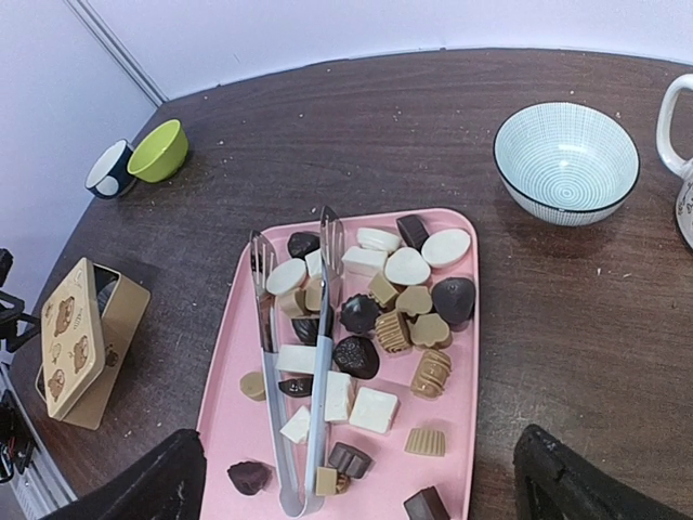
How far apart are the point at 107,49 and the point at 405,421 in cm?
94.6

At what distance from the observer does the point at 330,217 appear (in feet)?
1.006

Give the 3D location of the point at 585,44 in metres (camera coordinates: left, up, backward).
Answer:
(-0.304, 0.277, -0.357)

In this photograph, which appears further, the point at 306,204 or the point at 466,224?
the point at 306,204

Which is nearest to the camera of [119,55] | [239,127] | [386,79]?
[386,79]

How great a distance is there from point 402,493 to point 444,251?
0.571 ft

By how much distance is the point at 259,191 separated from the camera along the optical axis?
1.364ft

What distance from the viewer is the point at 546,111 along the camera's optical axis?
0.253 m

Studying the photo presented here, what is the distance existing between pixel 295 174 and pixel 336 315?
0.192m

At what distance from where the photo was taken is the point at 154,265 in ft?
1.394

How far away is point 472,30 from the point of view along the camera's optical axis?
0.425 meters

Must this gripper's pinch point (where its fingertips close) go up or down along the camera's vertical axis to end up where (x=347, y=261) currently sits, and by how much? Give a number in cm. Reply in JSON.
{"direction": "up", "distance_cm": 5.1}

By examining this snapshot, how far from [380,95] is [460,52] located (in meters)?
0.131

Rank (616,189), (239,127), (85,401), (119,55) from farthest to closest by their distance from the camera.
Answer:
1. (119,55)
2. (239,127)
3. (85,401)
4. (616,189)

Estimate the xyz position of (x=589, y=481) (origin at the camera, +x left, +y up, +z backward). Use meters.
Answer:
(-0.050, -0.047, -0.056)

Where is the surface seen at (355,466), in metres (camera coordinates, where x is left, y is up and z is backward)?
(-0.002, -0.132, -0.207)

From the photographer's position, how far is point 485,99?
1.191 ft

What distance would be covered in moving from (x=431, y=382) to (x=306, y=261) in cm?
15.0

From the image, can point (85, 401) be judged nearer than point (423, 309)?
No

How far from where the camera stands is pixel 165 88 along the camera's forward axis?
750 millimetres

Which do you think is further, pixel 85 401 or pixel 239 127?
pixel 239 127

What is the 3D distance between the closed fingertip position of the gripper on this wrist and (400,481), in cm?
15.3

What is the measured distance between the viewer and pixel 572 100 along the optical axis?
0.319 meters

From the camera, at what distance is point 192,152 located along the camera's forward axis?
53.9 centimetres

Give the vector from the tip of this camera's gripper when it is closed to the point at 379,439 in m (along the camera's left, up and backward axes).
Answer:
(-0.017, -0.069, -0.138)

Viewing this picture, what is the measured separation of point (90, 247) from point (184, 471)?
0.620m

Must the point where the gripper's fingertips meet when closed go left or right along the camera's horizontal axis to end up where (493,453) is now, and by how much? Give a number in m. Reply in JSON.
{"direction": "right", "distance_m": 0.089}
